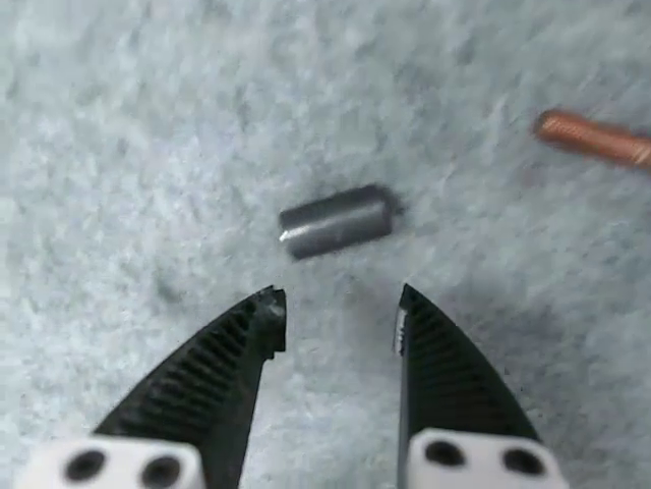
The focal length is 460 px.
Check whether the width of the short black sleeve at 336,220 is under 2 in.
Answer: Yes
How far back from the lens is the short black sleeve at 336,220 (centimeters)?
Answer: It's about 15.6 cm away.
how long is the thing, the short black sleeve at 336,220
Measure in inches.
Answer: Somewhere around 1.7 in.
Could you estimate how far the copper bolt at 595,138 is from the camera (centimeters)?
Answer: Close to 13.8 cm.
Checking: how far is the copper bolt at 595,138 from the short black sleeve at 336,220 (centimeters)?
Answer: It's about 8.2 cm.
